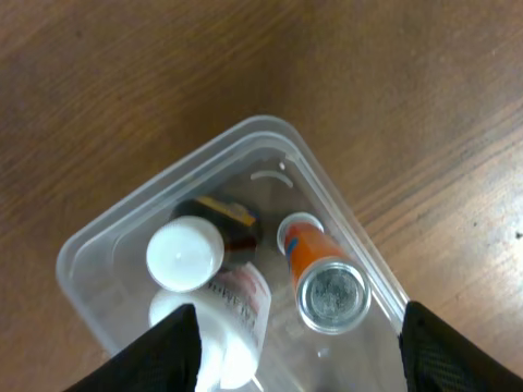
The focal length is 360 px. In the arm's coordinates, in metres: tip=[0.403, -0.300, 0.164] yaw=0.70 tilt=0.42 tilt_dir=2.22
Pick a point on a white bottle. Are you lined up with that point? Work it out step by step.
White bottle: at (231, 301)
Spot straight below the gripper: (299, 287)
Offset right in the picture ≈ -0.034 m
Offset up in the picture ≈ -0.023 m
Picture right, in the arm's axes = (cos(yaw), sin(yaw)) = (cos(0.70), sin(0.70)) = (0.765, 0.644)
Picture up, in the arm's axes = (-sin(yaw), cos(yaw)) = (-0.644, 0.765)
Move = offset right · picture right + offset up · picture up = -0.034 · (0.765, 0.644) + (-0.023) · (-0.644, 0.765) = (-0.011, -0.039) m
Target = tip + move = (0.403, -0.300) + (-0.011, -0.039) = (0.392, -0.339) m
Length of the move = √((-0.011)² + (-0.039)²) = 0.041 m
Lined up (within 0.02 m)? 0.041 ≥ 0.02, so no
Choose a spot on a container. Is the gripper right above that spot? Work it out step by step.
Container: at (255, 167)
Spot straight below the gripper: (299, 287)
Offset right in the picture ≈ -0.031 m
Offset up in the picture ≈ 0.048 m
Picture right, in the arm's axes = (cos(yaw), sin(yaw)) = (cos(0.70), sin(0.70)) = (0.765, 0.644)
Picture up, in the arm's axes = (-sin(yaw), cos(yaw)) = (-0.644, 0.765)
Move = offset right · picture right + offset up · picture up = -0.031 · (0.765, 0.644) + 0.048 · (-0.644, 0.765) = (-0.055, 0.017) m
Target = tip + move = (0.403, -0.300) + (-0.055, 0.017) = (0.348, -0.283) m
Length of the move = √((-0.055)² + 0.017²) = 0.058 m
Lined up (within 0.02 m)? 0.058 ≥ 0.02, so no
